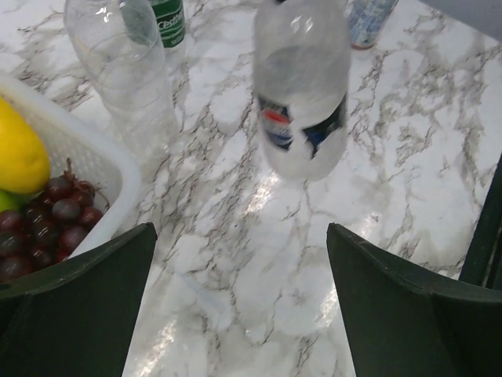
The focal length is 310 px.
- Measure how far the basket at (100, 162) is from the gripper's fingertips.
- ~158 millimetres
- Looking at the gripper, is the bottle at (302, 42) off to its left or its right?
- right
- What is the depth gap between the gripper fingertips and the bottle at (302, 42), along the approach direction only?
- ~80 millimetres
